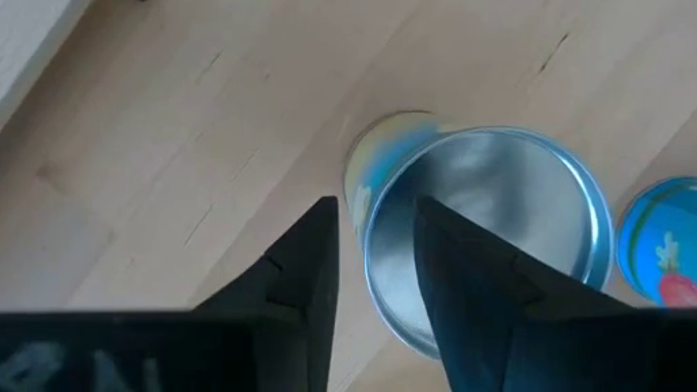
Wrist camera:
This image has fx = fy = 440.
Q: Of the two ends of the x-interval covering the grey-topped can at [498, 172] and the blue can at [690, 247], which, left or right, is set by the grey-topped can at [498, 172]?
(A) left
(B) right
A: A
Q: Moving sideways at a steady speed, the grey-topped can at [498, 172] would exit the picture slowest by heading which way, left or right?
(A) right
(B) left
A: B
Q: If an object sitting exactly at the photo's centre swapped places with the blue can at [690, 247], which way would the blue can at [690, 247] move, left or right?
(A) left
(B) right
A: A
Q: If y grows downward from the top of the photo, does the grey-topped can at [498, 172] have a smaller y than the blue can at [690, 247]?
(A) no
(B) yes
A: B
